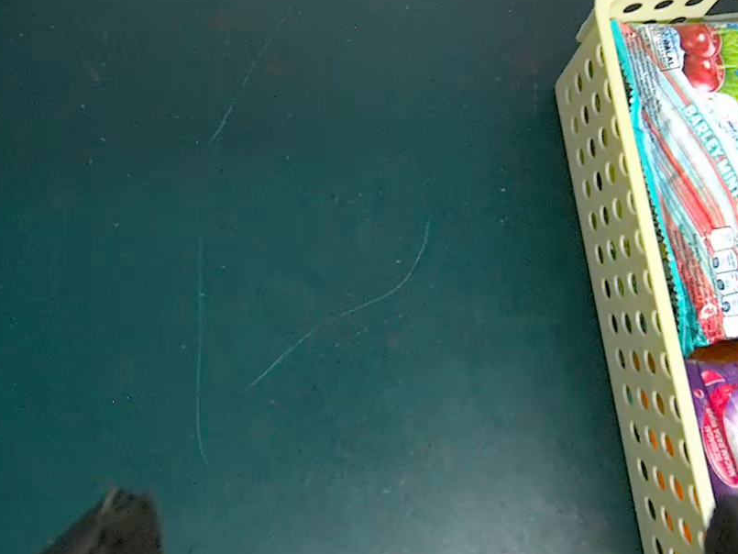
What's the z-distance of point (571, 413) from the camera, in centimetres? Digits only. 29.3
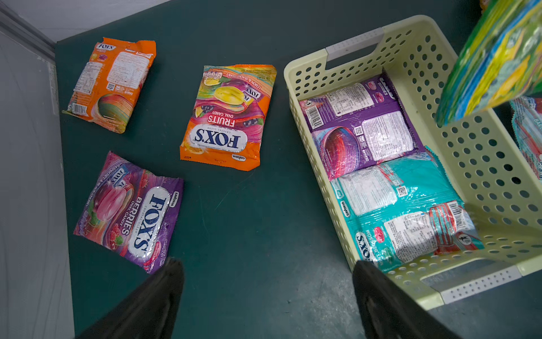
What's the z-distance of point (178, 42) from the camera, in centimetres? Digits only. 38.2
